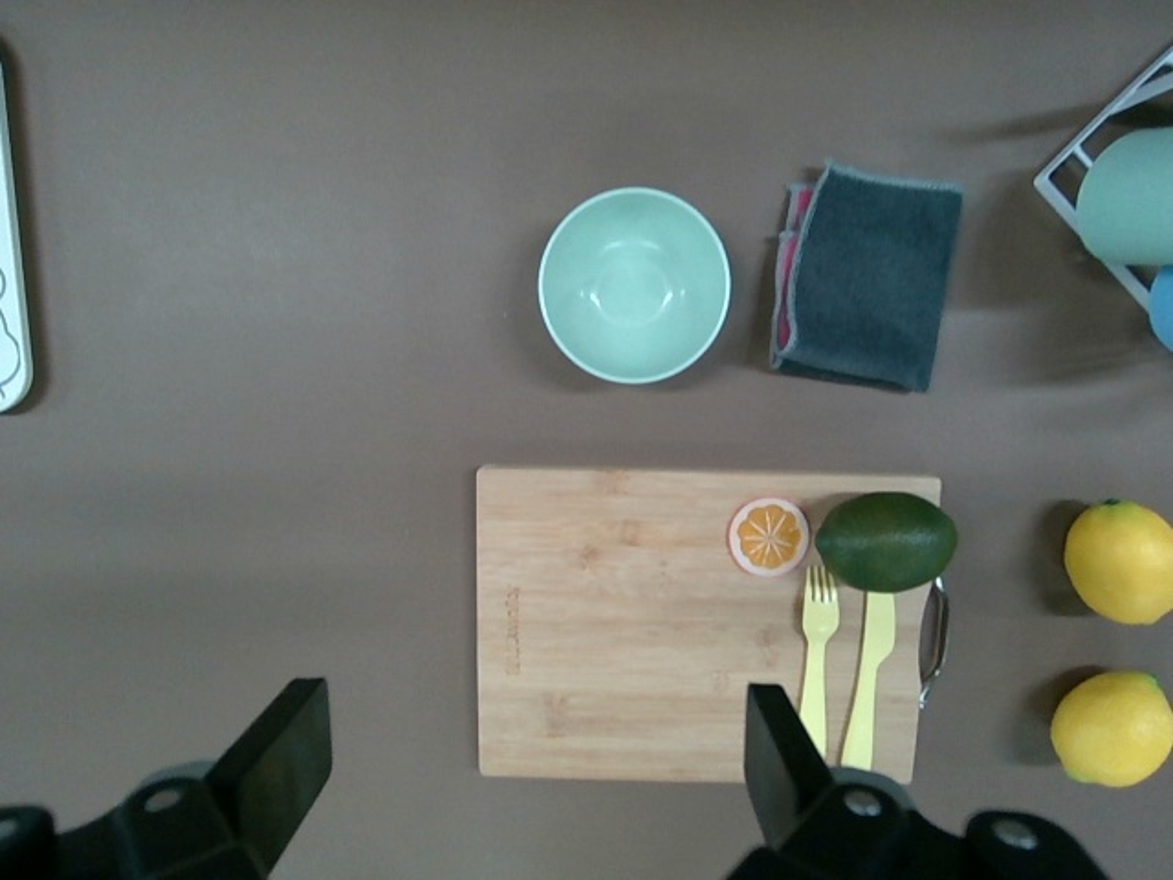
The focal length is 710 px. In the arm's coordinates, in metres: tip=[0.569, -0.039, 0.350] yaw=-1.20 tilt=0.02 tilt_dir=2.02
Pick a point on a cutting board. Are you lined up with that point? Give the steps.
Cutting board: at (625, 633)
Going straight down, the gripper lands at: (582, 470)
Error right in the image ~ 0.031 m
Error up in the image ~ -0.122 m
Image right, in the arm's axes = (cos(yaw), sin(yaw)) = (cos(-1.20), sin(-1.20)) = (0.362, -0.932)
Image up, in the arm's axes = (-sin(yaw), cos(yaw)) = (0.932, 0.362)
Move = error right * image right + error up * image up = 0.031 * (0.362, -0.932) + (-0.122) * (0.932, 0.362) = (-0.102, -0.073) m
Goal = tip + move = (0.569, -0.039) + (-0.102, -0.073) = (0.467, -0.112) m
Length of the move = sqrt((-0.102)**2 + (-0.073)**2) = 0.125 m
Lined up (within 0.02 m)? 0.125 >= 0.02, so no
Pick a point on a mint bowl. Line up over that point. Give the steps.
Mint bowl: at (633, 275)
Going straight down, the gripper lands at: (582, 470)
Error right in the image ~ 0.036 m
Error up in the image ~ 0.134 m
Image right, in the arm's axes = (cos(yaw), sin(yaw)) = (cos(-1.20), sin(-1.20)) = (0.362, -0.932)
Image up, in the arm's axes = (-sin(yaw), cos(yaw)) = (0.932, 0.362)
Move = error right * image right + error up * image up = 0.036 * (0.362, -0.932) + 0.134 * (0.932, 0.362) = (0.138, 0.015) m
Goal = tip + move = (0.569, -0.039) + (0.138, 0.015) = (0.707, -0.024) m
Length of the move = sqrt(0.138**2 + 0.015**2) = 0.139 m
Lined up before moving (within 0.02 m)? 0.139 >= 0.02, so no
